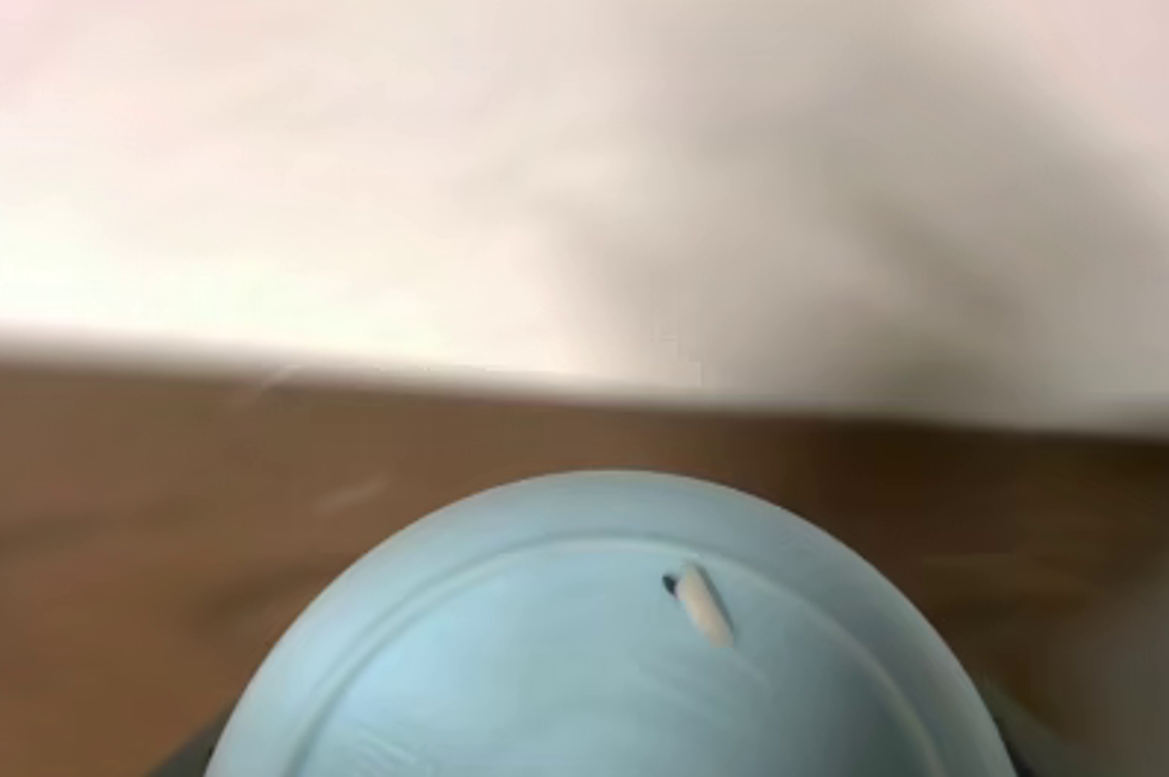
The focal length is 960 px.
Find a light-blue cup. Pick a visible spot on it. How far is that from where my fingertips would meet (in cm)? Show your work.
Where the fingertips would meet: pixel (628, 770), depth ≈ 9.5 cm
Light-blue cup: pixel (531, 775), depth ≈ 6.6 cm
Forward = object depth − fingertip depth = 6.6 − 9.5 = -2.9 cm
Right of the fingertips ≈ -0.7 cm
Down from the fingertips ≈ -1.0 cm
Total distance = √(forward² + right² + down²) = √((-2.9)² + (-0.7)² + (-1.0)²) = 3.1 cm
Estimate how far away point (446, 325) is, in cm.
35.1
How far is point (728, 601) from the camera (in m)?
0.071
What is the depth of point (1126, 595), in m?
0.330
